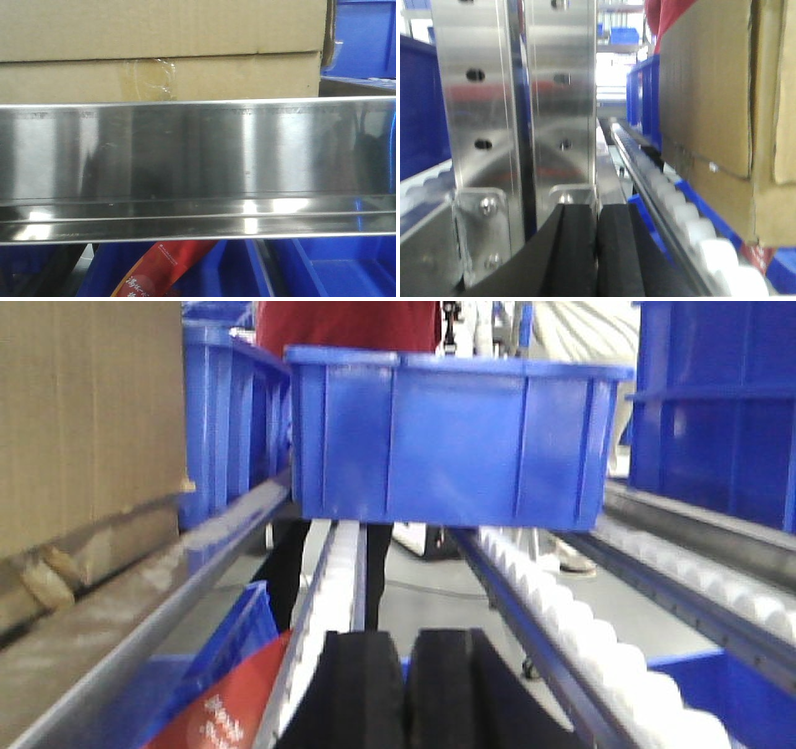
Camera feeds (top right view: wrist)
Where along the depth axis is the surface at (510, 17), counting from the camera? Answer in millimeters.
approx. 207 mm

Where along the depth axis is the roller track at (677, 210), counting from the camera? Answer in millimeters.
approx. 330 mm

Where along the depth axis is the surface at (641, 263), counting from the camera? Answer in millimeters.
approx. 78 mm

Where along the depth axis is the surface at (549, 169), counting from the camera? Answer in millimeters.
approx. 241 mm

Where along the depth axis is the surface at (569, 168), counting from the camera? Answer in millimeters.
approx. 241 mm

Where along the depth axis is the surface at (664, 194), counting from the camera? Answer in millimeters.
approx. 371 mm

